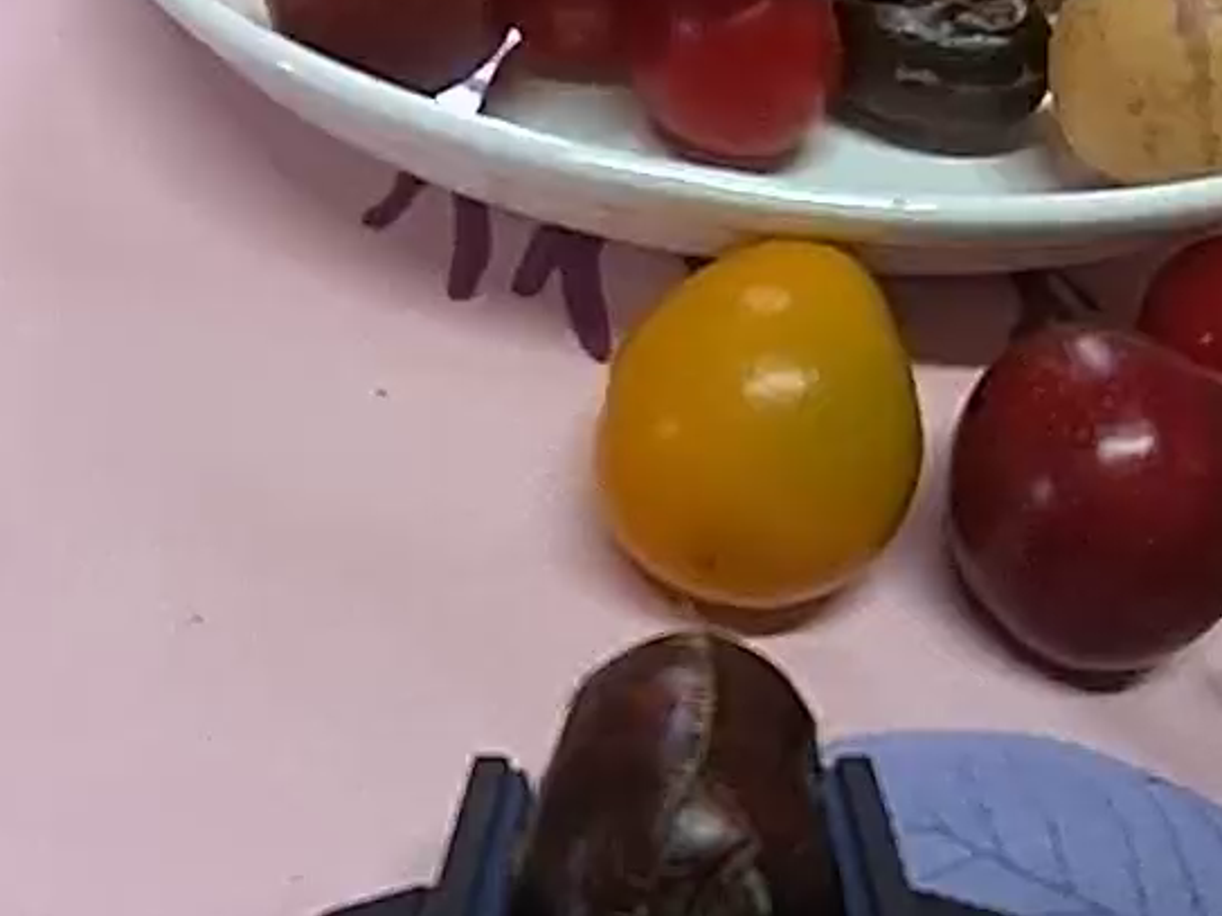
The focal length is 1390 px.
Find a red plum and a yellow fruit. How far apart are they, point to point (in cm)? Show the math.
Red plum: at (1108, 496), depth ≈ 14.7 cm
Yellow fruit: at (761, 421), depth ≈ 14.9 cm
Difference across the image ≈ 3.9 cm
Depth difference = 14.9 - 14.7 = 0.2 cm
Straight-line distance = √(difference across the image² + depth difference²) = √(3.9² + 0.2²) = 3.9 cm
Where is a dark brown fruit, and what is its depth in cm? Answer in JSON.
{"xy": [669, 878], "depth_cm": 9.8}
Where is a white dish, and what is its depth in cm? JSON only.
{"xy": [304, 46], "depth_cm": 18.2}
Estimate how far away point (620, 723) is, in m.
0.106
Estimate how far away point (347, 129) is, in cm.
17.3
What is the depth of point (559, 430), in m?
0.181
